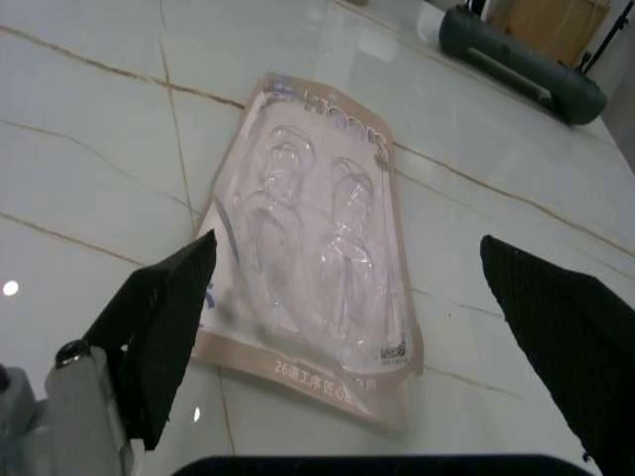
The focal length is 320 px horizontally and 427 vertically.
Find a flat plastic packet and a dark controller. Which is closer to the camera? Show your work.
Flat plastic packet: pixel (313, 247), depth ≈ 16.8 cm
Dark controller: pixel (521, 59), depth ≈ 40.1 cm
Compare the depths: 16.8 < 40.1
Closer: flat plastic packet
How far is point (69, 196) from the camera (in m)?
0.14
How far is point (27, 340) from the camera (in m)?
0.11
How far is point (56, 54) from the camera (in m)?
0.19
